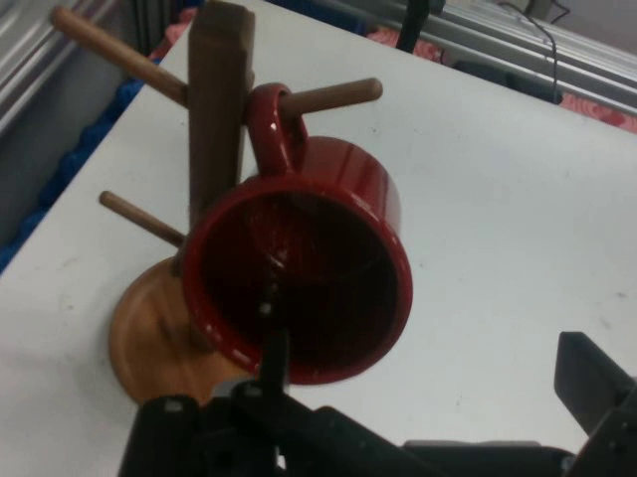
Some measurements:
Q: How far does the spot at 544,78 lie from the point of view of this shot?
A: 874 mm.
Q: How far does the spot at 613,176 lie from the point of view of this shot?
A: 669 mm.
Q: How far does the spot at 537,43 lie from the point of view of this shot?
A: 861 mm.
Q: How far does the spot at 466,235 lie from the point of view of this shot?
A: 591 mm.
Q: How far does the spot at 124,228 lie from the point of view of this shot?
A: 536 mm.
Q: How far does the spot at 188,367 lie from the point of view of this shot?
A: 467 mm.
